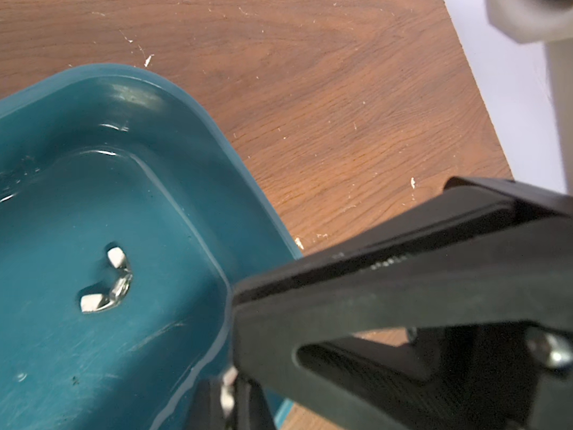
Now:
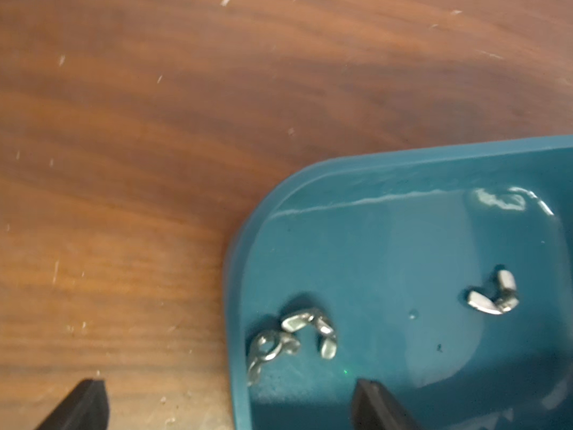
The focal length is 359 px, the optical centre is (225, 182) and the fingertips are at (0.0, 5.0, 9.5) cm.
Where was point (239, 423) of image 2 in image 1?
out of view
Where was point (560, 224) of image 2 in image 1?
[147, 167]
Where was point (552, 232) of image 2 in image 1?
[150, 177]
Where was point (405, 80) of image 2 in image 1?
out of view
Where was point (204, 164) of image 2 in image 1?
out of view
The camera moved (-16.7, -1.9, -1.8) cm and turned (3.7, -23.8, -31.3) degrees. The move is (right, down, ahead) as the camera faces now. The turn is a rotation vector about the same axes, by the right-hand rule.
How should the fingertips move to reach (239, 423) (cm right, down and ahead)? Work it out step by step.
Same point in image 1: out of view, so can't triangulate
Depth by eye ~ 12.5 cm
Right of the camera ~ 0.5 cm
Down from the camera ~ 7.8 cm
Offset = (right, down, depth) - fingertips = (0.5, 7.8, 12.5) - (0.0, 5.0, 9.5) = (0.5, 2.8, 3.0) cm
If I closed now, would that point be between the fingertips? no
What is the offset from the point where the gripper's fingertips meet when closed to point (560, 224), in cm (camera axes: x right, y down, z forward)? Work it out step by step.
Same point in image 1: (147, 167)
Lens distortion: small
Corrected for the turn = (147, 167) rotated by (-3.7, 23.8, 31.3) degrees = (304, 191)
Parallax in x = 304 - 560 = -256 px
Pixels from centre = 304 - 225 = 79 px
Depth = (focal length * move right - pixels from centre * move ahead) / parallax = (359 * (-16.7) - 79 * (-1.8)) / (-256) = (-5995.3 - (-142.2)) / (-256) = -5853.1 / (-256) = 22.9 cm
Right of the camera ~ 21.4 cm
Down from the camera ~ 2.4 cm
Offset = (right, down, depth) - fingertips = (21.4, 2.4, 22.9) - (0.0, 5.0, 9.5) = (21.4, -2.6, 13.4) cm
If I closed now, would that point be between the fingertips? no
